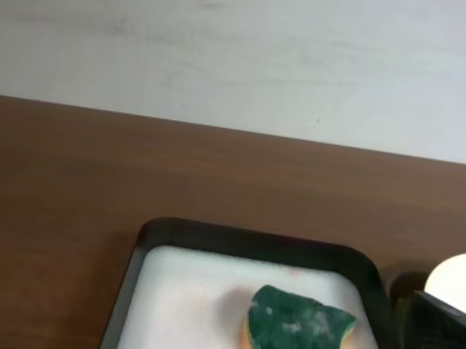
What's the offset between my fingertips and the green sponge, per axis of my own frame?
Move 60 millimetres right, 136 millimetres down and 121 millimetres forward.
